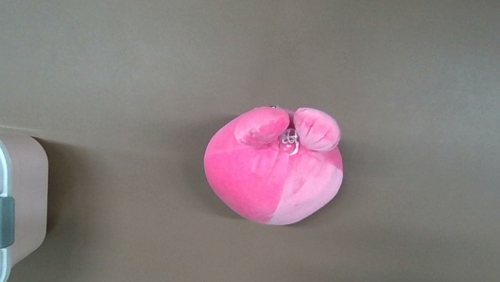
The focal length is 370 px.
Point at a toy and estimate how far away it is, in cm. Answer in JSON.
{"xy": [270, 171], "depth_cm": 42.2}
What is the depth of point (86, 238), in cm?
60.8
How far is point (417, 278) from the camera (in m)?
0.578
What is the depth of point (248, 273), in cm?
59.7
